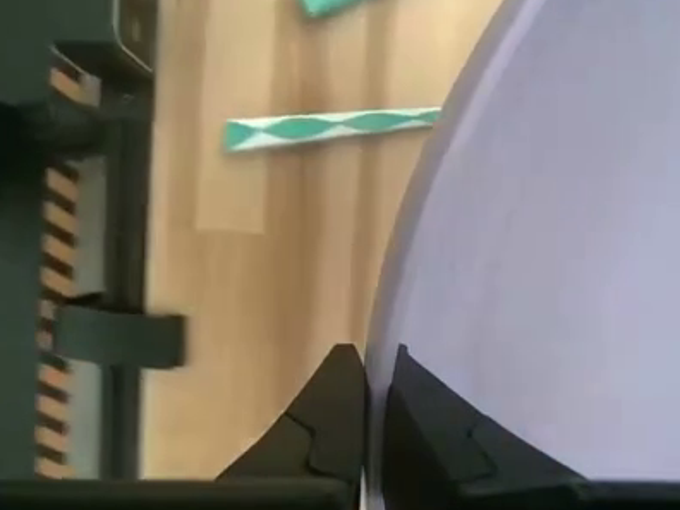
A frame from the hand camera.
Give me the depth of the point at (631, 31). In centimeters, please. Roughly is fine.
About 10 cm.
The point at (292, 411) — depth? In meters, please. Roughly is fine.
About 0.08 m.
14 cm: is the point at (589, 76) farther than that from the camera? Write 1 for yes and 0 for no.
0
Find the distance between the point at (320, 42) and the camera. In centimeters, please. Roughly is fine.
About 26 cm.
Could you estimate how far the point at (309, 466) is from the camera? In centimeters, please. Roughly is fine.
About 6 cm.
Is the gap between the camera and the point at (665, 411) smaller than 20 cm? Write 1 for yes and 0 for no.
1
